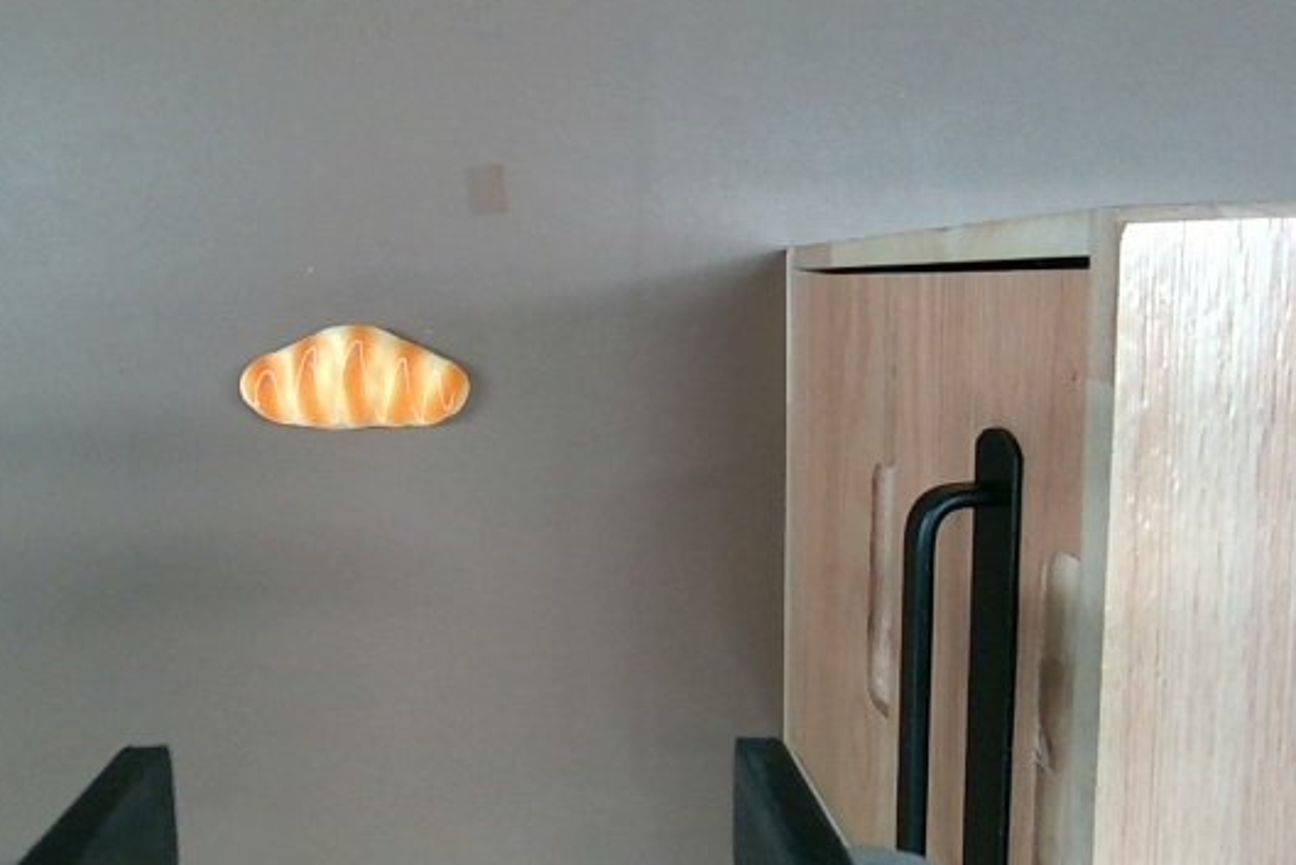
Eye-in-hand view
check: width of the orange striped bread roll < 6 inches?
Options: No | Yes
Yes
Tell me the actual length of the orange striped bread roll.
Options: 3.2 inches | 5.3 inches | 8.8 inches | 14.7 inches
5.3 inches
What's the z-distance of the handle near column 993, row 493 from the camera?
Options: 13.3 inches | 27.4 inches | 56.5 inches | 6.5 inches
13.3 inches
